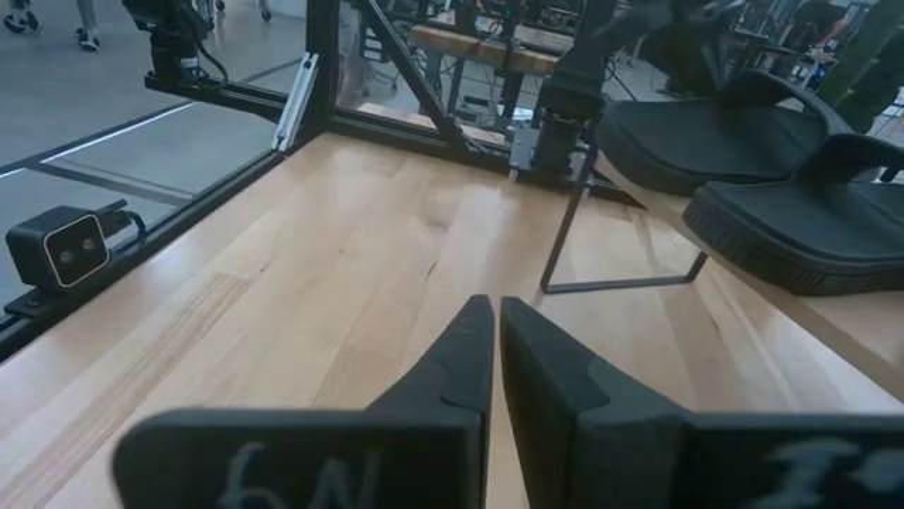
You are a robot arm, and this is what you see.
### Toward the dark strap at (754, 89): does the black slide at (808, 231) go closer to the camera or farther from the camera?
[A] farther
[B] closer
[A] farther

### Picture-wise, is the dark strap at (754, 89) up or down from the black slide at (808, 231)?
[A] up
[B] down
[A] up

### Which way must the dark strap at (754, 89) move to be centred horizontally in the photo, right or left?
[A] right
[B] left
[B] left

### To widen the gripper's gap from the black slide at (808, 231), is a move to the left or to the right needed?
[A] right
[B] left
[B] left

